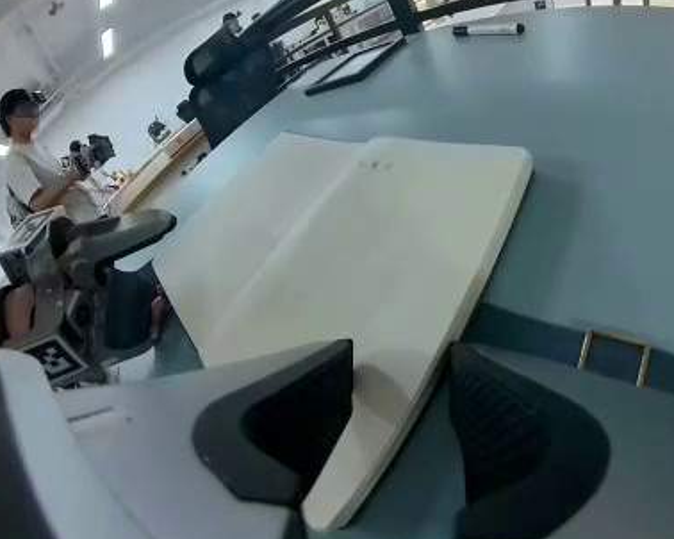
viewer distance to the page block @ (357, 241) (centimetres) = 15.4
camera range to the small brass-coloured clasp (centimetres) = 6.4
